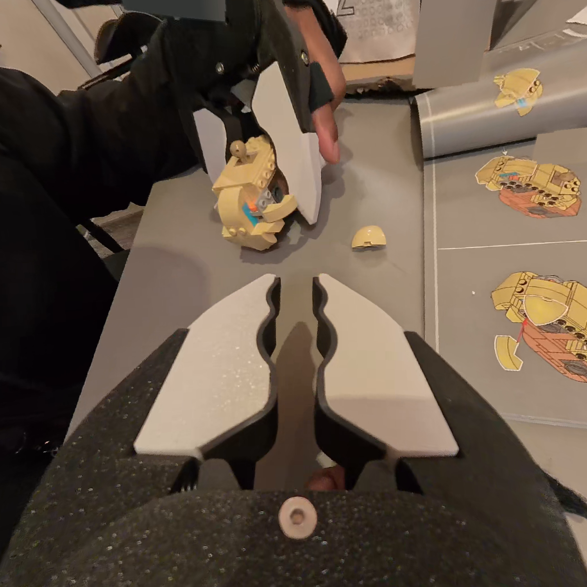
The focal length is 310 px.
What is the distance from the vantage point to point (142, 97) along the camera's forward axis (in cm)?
30.6

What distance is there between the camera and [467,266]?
0.580ft

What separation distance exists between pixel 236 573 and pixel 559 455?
139mm

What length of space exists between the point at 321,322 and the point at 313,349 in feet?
0.28

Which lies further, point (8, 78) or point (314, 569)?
point (8, 78)

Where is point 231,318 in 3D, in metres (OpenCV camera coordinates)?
(-0.019, 0.008, 0.099)

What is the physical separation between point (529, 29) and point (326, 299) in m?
0.36

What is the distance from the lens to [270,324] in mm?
100

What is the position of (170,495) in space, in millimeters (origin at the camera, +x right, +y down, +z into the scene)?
(-20, 34, 51)

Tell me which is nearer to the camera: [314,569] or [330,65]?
[314,569]

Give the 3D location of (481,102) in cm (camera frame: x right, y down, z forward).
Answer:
(11.8, -11.9, 20.0)

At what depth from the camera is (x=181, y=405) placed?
7.1cm

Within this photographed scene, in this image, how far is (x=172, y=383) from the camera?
77 millimetres

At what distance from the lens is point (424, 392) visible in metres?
0.07

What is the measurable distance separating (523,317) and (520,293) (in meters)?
0.01

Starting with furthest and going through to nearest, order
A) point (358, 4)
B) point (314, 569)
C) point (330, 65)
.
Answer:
point (358, 4) → point (330, 65) → point (314, 569)

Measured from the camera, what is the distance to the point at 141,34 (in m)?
0.50

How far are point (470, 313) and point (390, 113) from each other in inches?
8.54

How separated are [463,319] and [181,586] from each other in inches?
6.30

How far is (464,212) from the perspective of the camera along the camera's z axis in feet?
0.65

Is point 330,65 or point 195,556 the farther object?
point 330,65

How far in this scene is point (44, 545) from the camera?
0.05 meters

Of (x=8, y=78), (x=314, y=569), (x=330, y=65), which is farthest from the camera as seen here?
(x=8, y=78)
